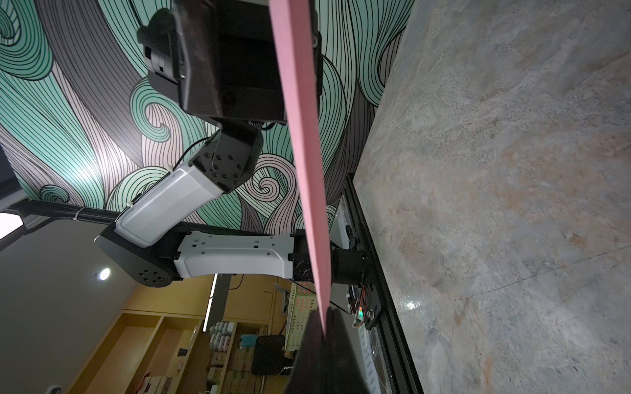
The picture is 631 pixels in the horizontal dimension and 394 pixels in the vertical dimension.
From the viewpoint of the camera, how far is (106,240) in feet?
1.051

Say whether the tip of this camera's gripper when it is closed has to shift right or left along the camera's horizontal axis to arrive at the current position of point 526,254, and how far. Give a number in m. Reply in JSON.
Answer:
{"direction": "right", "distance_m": 0.155}

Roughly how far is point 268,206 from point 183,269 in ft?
1.289

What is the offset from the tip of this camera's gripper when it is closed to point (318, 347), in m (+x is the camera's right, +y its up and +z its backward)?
(-0.002, 0.004, 0.023)

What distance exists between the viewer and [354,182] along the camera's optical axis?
610mm

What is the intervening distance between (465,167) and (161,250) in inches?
17.95

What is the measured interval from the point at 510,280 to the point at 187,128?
0.708 metres

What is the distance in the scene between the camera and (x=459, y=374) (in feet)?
0.695

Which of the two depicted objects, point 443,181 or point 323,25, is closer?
point 443,181

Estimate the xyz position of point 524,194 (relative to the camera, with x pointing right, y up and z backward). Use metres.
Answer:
(0.161, 0.000, -0.175)

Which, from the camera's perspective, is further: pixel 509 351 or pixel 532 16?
pixel 532 16

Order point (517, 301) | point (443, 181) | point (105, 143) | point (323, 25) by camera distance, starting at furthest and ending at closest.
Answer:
point (105, 143), point (323, 25), point (443, 181), point (517, 301)

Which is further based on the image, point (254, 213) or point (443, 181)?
point (254, 213)

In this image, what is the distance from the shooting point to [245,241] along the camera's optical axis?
41.2cm

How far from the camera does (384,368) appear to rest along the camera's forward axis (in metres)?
0.330

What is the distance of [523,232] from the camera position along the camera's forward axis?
0.564 feet

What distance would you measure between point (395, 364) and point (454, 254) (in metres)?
0.181

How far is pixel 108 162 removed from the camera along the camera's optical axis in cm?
64.0

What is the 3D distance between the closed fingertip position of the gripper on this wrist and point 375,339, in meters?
0.335

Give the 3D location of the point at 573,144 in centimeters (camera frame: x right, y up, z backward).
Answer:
(17.1, 3.2, -15.0)

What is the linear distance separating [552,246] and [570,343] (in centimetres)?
5.5

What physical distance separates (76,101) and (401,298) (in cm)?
84.5

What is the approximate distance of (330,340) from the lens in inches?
2.93

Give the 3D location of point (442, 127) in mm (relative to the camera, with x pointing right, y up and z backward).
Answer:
(159, 82, -293)

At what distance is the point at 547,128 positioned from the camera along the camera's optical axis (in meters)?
0.169

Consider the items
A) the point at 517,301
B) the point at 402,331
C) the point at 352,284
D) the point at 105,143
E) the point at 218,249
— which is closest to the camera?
the point at 517,301

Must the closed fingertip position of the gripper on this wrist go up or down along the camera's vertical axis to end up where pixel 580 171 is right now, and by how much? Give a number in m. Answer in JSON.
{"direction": "up", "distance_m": 0.064}
